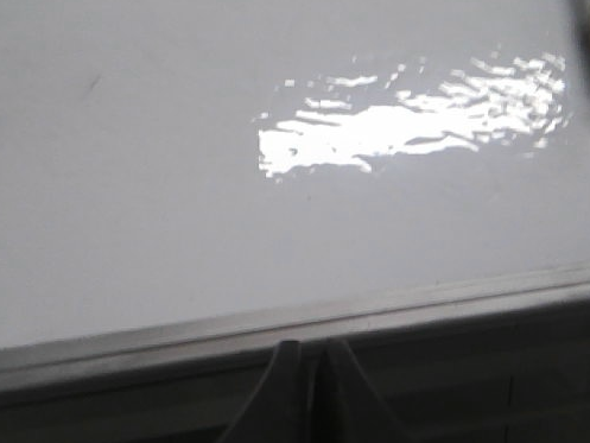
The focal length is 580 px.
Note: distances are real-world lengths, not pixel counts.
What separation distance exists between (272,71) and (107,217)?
111 mm

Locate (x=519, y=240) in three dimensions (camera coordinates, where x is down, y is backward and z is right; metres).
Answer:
(0.009, -0.278, 0.107)

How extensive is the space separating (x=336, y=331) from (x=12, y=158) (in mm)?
174

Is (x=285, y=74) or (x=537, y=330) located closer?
(x=537, y=330)

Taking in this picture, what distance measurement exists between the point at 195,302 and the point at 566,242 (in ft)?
0.581

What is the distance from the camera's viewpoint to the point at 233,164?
288 millimetres

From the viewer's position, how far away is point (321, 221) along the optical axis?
27.9 centimetres

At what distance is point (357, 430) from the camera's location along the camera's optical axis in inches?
3.16

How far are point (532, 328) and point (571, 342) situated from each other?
0.121ft

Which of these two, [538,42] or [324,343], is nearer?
[324,343]

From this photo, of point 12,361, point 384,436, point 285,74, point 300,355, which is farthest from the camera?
point 285,74

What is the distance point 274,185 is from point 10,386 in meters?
0.142

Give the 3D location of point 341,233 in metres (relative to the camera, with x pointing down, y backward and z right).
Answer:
(0.006, -0.278, 0.022)

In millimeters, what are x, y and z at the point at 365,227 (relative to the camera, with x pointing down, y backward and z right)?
(3, -279, 34)

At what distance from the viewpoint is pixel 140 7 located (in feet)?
1.036

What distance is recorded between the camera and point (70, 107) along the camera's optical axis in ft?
0.967

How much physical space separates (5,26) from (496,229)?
26.9 cm

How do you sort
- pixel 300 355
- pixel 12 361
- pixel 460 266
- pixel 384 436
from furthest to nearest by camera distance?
pixel 460 266 > pixel 12 361 > pixel 300 355 > pixel 384 436

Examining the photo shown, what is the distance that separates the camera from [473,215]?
28.2 cm

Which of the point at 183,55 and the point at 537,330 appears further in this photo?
the point at 183,55

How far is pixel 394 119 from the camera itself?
0.981ft

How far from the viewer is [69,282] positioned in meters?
0.266

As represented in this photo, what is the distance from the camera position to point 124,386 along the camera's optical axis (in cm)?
25.5
